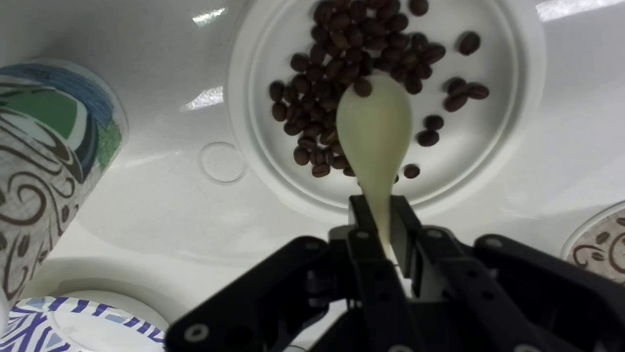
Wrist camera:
Operator: Find the pale white spoon. Give the pixel, then the depth in centimeters.
Robot: <374, 122>, 16.8 centimetres
Operator: Tell me the depth offset from the spot at <575, 284> to the spot at <306, 93>. (in centimeters)
Robot: The spot at <306, 93> sits deeper in the scene than the spot at <575, 284>, by 8.6 centimetres.
Operator: The spot at <224, 139> is how far from the camera? (in centimeters)
Robot: In this image, the depth of the spot at <224, 139> is roughly 20.2 centimetres.
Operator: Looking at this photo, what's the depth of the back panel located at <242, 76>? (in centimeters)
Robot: I can't find the back panel in this picture.
